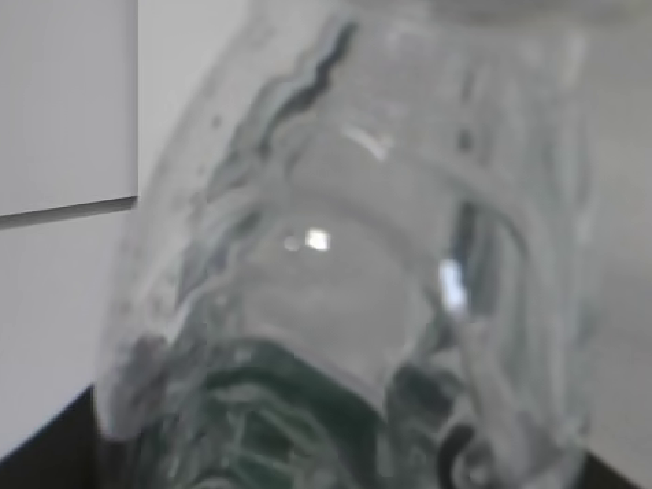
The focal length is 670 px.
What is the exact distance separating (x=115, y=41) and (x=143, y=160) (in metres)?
0.071

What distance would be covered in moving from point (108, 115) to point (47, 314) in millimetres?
120

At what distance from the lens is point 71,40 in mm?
350

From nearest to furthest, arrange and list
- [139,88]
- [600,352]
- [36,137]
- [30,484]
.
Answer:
[30,484], [600,352], [36,137], [139,88]

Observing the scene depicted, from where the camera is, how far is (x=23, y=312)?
1.235 ft

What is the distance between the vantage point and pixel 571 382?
0.225 metres

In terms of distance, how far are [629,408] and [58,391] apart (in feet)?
1.054

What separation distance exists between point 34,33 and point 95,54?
35 mm

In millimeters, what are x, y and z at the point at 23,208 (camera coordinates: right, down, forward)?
(-163, -19, 358)

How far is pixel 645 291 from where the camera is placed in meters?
0.202

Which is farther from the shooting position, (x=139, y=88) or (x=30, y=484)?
(x=139, y=88)

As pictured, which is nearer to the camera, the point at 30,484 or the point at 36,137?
the point at 30,484

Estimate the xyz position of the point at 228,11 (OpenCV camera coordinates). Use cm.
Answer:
(-4.7, -11.3, 31.9)

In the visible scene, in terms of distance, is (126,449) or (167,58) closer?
(126,449)

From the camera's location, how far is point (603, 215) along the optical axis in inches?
8.10

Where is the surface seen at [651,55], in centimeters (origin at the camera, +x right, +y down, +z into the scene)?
(8.9, -5.2, 18.7)

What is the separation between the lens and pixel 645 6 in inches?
7.35

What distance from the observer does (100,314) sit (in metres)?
0.415

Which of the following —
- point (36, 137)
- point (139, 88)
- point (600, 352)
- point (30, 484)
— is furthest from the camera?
point (139, 88)

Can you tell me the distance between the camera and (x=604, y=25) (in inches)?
7.82

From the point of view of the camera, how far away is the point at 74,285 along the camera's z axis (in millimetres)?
395

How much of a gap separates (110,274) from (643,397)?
30.3cm

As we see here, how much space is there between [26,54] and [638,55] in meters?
0.285
